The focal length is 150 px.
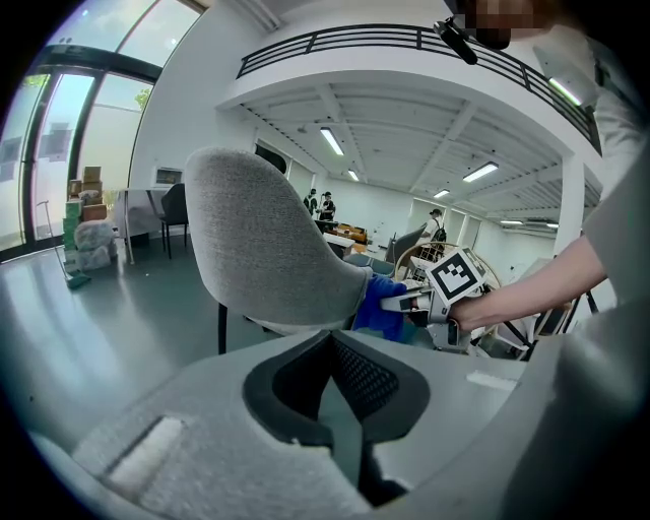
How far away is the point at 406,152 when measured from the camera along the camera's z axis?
9.350ft

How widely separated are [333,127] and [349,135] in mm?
372

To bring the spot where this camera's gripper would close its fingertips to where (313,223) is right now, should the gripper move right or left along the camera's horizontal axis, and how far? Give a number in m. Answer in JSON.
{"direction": "left", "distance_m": 0.025}

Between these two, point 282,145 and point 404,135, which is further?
point 282,145

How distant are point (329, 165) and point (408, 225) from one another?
3.276 m

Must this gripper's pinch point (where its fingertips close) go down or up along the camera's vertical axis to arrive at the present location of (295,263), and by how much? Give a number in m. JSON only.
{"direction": "up", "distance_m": 0.046}

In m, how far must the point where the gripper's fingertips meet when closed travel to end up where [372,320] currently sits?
0.237

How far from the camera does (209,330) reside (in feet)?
2.400

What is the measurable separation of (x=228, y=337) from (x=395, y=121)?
340.2cm

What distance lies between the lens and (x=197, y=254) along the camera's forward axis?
24.1cm

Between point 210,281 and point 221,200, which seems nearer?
point 221,200

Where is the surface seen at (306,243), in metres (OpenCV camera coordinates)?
(-0.027, -0.020, 0.200)

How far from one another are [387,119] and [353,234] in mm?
3532

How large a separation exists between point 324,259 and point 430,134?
3010mm

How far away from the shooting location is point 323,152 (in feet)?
13.537

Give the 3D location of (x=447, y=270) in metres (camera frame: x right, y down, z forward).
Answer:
(0.174, 0.018, 0.190)

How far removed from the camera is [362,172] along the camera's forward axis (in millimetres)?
4457

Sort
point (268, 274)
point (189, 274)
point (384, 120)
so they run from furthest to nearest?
point (384, 120) → point (189, 274) → point (268, 274)

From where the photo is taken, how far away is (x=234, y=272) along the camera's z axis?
21.2cm

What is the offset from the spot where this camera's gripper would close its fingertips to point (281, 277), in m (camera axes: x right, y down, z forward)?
(-0.073, -0.025, 0.106)

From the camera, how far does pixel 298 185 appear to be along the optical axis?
15.676 ft

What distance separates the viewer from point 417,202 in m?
4.345

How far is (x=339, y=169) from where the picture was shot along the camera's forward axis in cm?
460.6

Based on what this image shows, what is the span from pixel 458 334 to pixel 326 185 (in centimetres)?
537.5

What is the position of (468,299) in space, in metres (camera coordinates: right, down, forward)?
(0.213, 0.062, 0.179)

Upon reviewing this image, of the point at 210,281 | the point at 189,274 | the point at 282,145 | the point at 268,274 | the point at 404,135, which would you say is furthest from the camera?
the point at 282,145

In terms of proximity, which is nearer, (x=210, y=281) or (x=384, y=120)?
(x=210, y=281)
